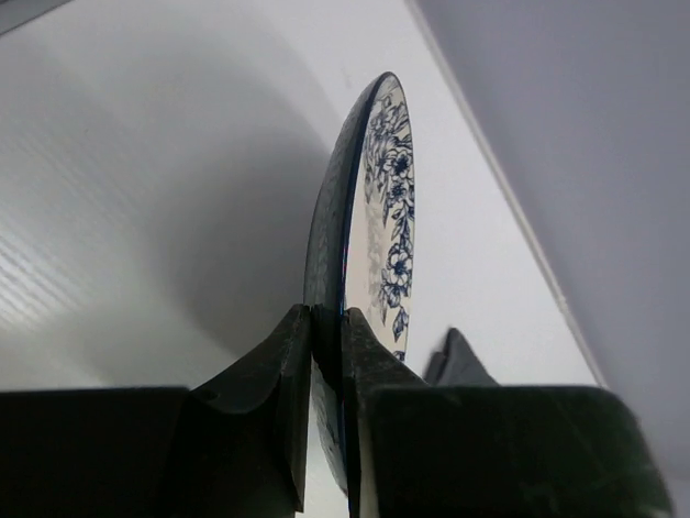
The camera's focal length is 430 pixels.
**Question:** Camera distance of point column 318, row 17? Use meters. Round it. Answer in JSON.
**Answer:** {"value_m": 0.34}

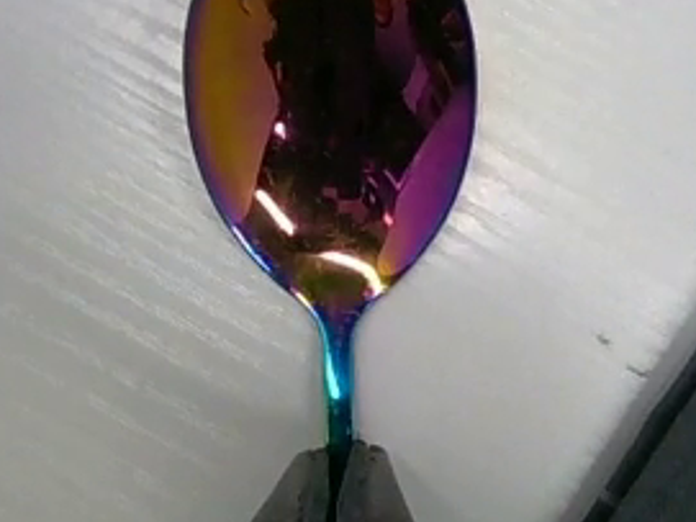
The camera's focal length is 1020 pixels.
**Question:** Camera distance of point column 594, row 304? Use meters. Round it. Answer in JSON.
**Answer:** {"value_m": 0.15}

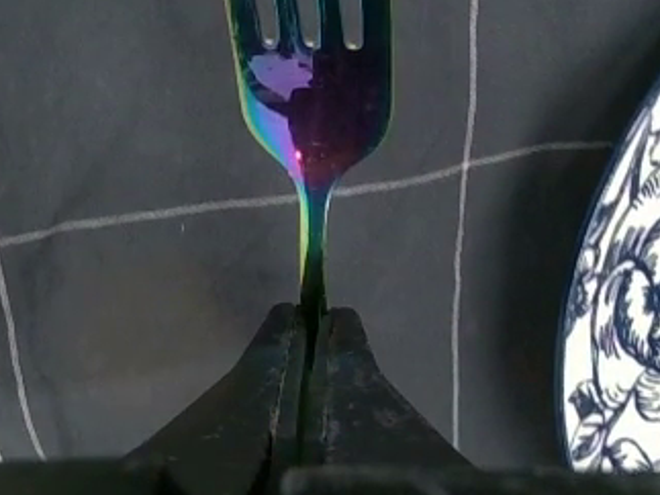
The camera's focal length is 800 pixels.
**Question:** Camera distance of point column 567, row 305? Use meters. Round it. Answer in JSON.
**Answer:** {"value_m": 0.16}

